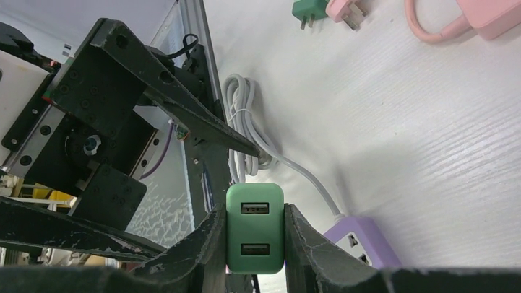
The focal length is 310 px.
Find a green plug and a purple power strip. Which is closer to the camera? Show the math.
Green plug: at (255, 200), depth ≈ 13.6 cm
Purple power strip: at (355, 234), depth ≈ 26.9 cm
Comparison: 13.6 < 26.9
Closer to the camera: green plug
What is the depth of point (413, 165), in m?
0.270
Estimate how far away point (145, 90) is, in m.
0.205
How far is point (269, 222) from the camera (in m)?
0.135
